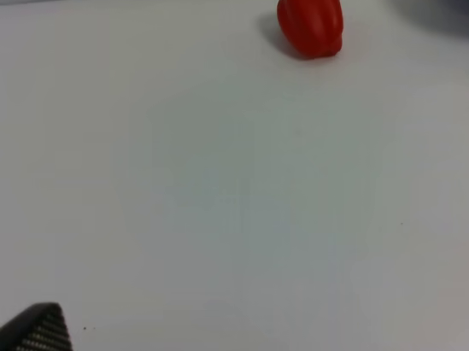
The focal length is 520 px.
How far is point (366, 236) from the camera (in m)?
0.408
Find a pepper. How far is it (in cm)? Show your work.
Position in the image: (310, 17)
Endpoints: (279, 22), (341, 13)
Size in pixels = √((341 - 279)² + (22 - 13)²) = 63 px
True size ≈ 6.7 cm
Depth = focal length · true size / size in pixels = 520 · 6.7 / 63 = 55.3 cm
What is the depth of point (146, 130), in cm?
50.3
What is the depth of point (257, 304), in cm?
37.4
